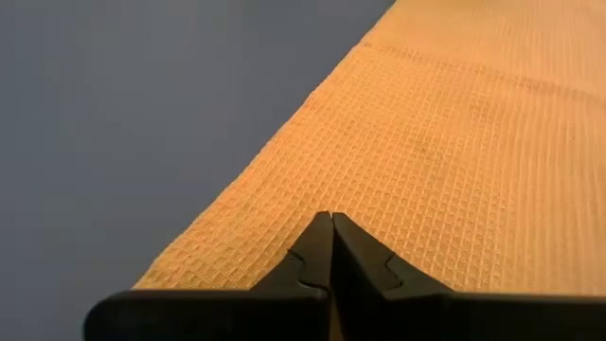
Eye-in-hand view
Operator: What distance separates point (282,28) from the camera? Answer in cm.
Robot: Approx. 20.7 cm.
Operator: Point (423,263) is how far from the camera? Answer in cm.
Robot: Approx. 10.6 cm.
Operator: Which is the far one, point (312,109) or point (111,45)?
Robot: Point (111,45).
